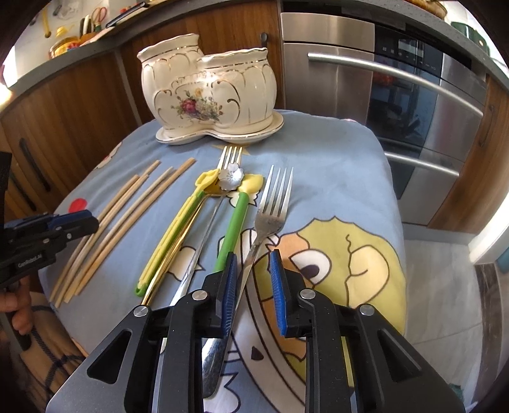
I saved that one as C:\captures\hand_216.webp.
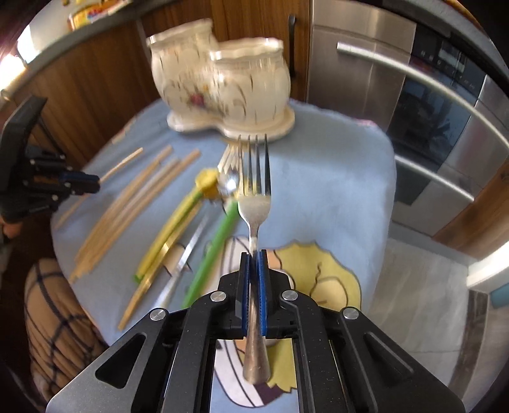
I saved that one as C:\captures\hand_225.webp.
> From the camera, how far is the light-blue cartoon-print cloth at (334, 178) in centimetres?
19.4 cm
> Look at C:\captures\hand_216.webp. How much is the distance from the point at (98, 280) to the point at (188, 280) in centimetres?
9.0 cm
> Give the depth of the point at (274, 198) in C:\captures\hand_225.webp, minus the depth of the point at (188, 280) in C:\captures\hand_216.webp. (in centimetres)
6.2 cm
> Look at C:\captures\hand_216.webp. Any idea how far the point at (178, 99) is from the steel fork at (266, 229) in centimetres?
17.8 cm
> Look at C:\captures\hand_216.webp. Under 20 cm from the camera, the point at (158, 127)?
nope
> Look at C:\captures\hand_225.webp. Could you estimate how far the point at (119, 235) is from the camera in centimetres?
17.4 cm
